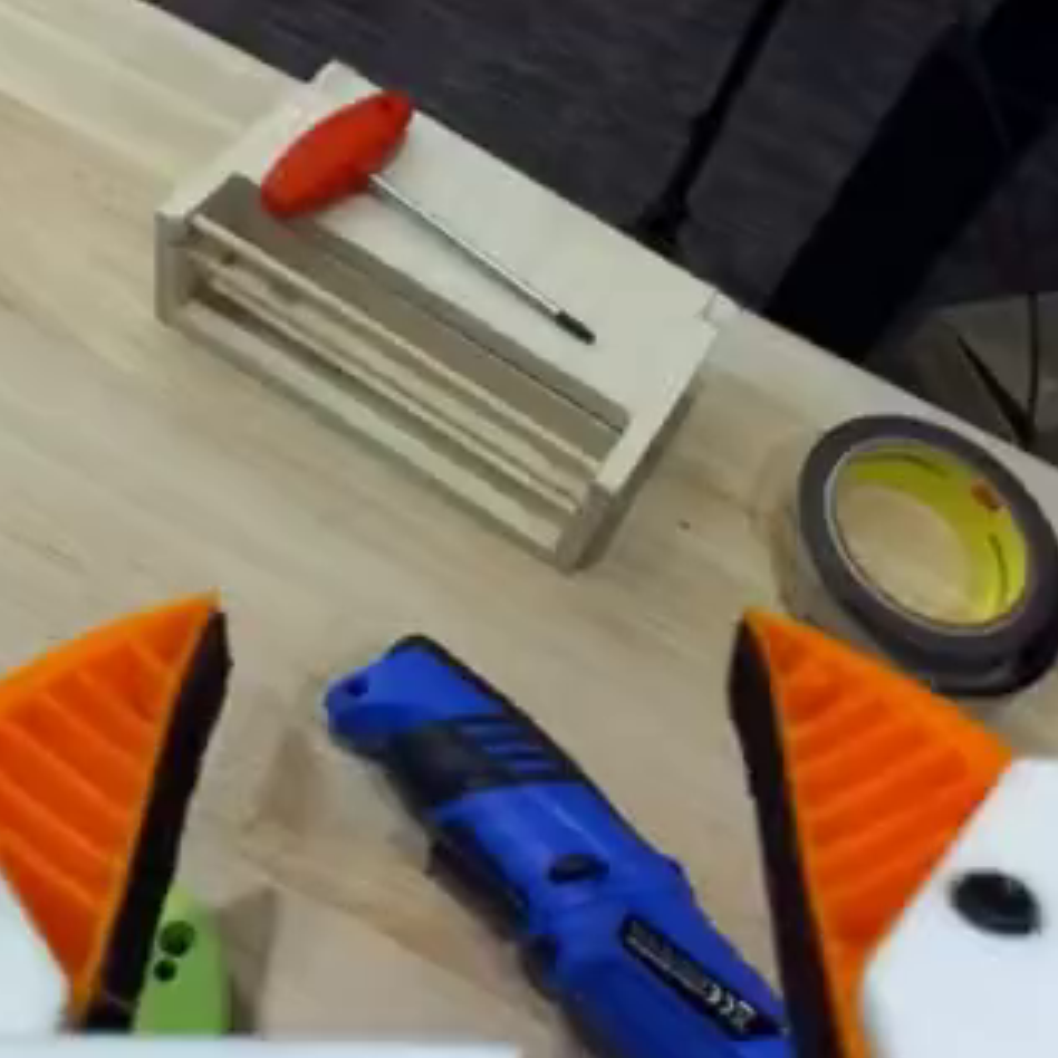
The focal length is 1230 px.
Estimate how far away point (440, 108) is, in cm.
188.0
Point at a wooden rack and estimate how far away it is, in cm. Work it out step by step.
Position in the image: (440, 316)
Edges: (349, 431), (511, 169)
Size in the image = √((511 - 349)² + (431 - 169)²) = 308 px
Actual size ≈ 11.6 cm
Distance from the camera = focal length · actual size / size in the image = 1230 · 11.6 / 308 = 46.3 cm
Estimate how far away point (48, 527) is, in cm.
40.7
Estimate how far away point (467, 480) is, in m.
0.440
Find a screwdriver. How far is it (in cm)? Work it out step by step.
Position in the image: (587, 898)
Edges: (534, 976), (673, 861)
Size in the image = √((673 - 534)² + (976 - 861)²) = 180 px
Actual size ≈ 5.2 cm
Distance from the camera = focal length · actual size / size in the image = 1230 · 5.2 / 180 = 35.5 cm
